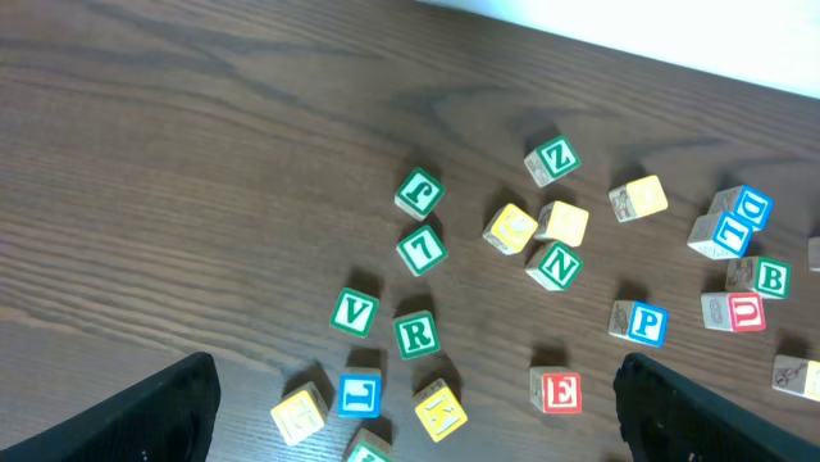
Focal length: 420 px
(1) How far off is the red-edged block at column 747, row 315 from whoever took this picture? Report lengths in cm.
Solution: 34 cm
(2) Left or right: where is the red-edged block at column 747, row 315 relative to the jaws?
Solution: right
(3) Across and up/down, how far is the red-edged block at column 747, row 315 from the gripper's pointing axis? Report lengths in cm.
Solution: right 28 cm; down 14 cm
